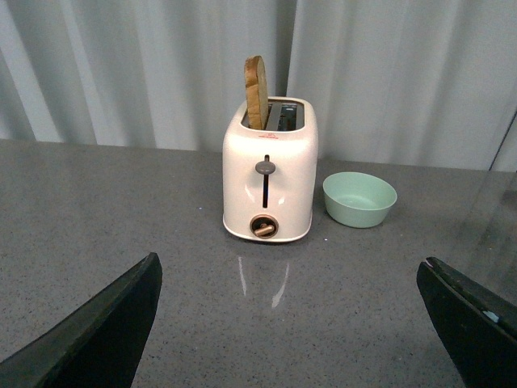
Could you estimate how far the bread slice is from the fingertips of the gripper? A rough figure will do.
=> about 38cm
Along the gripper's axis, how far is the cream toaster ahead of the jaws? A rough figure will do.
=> about 27cm
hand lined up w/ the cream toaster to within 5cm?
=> no
